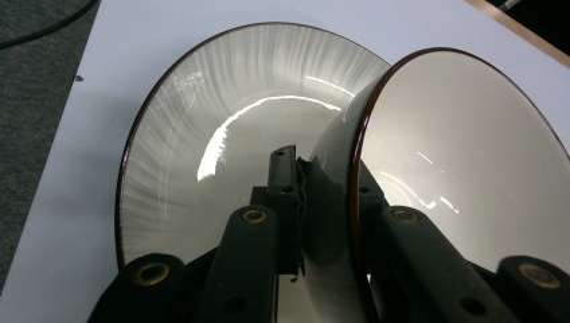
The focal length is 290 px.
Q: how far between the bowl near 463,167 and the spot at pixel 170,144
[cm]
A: around 14.7 cm
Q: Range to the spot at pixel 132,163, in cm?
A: around 8.6 cm
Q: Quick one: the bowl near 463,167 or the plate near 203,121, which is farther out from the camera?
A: the bowl
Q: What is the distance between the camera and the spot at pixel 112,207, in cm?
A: around 10.8 cm
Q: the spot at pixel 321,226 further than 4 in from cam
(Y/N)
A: N
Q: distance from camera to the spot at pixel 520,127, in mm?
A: around 139 mm
